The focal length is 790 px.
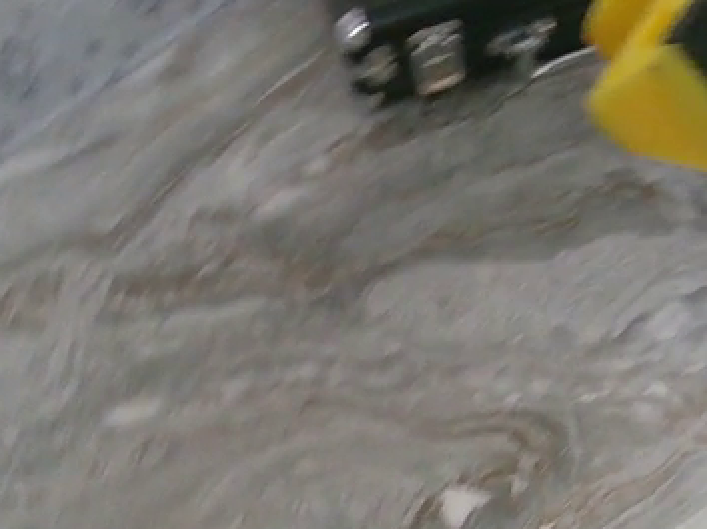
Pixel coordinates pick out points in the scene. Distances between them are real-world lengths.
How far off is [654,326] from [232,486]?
0.703ft

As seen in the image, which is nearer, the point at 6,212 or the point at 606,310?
the point at 606,310

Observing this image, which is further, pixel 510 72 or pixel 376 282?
pixel 510 72

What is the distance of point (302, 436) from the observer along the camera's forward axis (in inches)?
14.80

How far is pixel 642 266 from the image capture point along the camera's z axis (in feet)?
1.29

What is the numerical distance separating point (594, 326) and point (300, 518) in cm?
16.7

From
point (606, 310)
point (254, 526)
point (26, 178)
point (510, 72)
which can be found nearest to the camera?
point (254, 526)

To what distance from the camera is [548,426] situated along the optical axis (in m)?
0.35

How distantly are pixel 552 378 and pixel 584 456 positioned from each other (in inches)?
1.63

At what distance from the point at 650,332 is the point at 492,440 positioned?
9.2cm

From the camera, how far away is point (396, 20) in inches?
17.70

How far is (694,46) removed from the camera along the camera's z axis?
0.14 meters

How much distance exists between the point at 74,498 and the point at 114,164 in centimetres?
23.9

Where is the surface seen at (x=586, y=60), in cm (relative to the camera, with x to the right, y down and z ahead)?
(14.1, -12.2, 48.9)

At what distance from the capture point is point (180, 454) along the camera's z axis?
1.262ft

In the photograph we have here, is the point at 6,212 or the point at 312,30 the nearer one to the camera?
the point at 6,212

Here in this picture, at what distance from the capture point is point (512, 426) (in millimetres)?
357

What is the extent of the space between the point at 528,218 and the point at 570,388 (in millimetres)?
105

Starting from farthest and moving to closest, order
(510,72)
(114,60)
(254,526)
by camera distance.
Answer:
(114,60) → (510,72) → (254,526)

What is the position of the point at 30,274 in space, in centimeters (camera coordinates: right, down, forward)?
(-20.2, 0.6, 48.6)

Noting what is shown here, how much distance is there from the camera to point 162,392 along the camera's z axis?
41.0 cm

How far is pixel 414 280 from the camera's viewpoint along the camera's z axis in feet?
1.38

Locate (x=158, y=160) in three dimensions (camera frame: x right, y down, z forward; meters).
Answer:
(-0.130, -0.068, 0.525)
